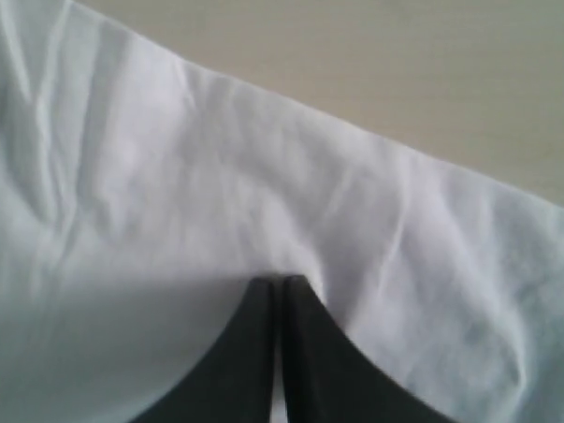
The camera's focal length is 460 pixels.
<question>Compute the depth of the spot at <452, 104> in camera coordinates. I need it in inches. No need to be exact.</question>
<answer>Its depth is about 5 in.</answer>
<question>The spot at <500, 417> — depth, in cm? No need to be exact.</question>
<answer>The depth is 12 cm.</answer>
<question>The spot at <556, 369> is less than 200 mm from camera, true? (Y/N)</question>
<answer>Y</answer>
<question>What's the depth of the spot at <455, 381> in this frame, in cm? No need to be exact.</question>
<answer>Roughly 12 cm from the viewpoint.</answer>
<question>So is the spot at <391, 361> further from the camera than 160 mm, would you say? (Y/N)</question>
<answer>N</answer>
